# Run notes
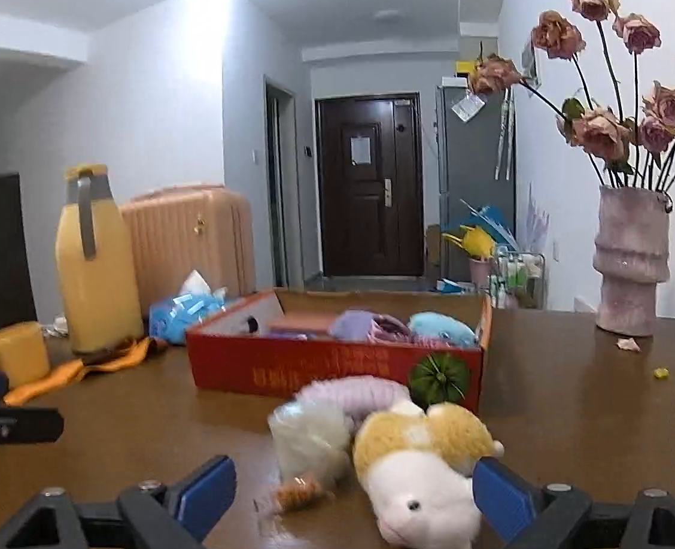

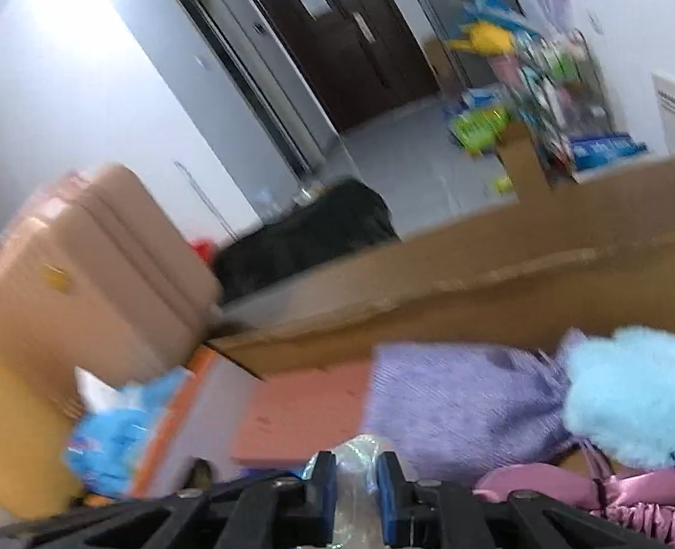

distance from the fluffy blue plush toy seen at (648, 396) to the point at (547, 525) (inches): 4.0
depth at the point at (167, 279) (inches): 17.2
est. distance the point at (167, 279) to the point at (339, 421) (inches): 10.9
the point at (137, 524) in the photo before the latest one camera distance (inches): 2.6
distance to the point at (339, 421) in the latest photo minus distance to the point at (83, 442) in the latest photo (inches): -3.6
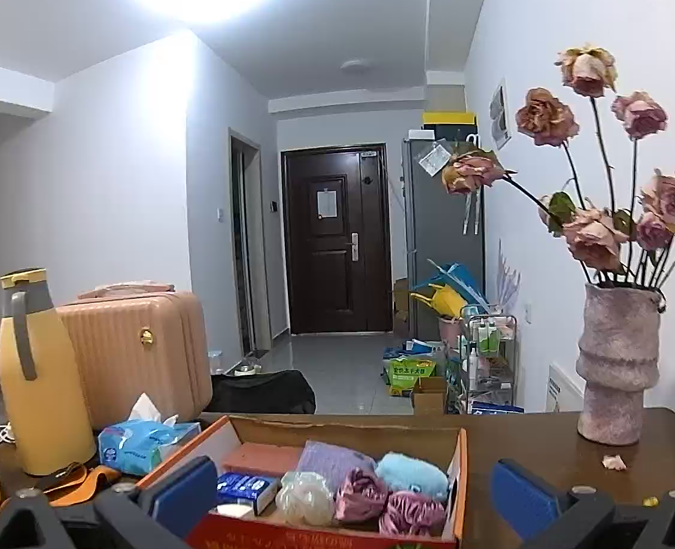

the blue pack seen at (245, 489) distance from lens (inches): 18.1
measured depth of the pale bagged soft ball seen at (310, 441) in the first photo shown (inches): 11.8
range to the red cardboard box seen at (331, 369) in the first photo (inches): 16.9
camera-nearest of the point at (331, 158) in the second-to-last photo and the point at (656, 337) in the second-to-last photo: point at (656, 337) in the second-to-last photo
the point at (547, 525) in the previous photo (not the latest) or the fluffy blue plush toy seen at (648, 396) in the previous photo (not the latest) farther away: fluffy blue plush toy seen at (648, 396) in the previous photo (not the latest)
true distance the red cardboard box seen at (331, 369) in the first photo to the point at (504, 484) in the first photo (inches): 13.2
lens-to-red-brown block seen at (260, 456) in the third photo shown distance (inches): 21.1
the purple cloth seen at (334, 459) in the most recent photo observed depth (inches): 19.7
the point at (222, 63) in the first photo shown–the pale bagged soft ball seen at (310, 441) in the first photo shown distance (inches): 124.3
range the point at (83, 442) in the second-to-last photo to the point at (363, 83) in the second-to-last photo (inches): 175.0
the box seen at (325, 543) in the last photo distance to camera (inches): 12.5
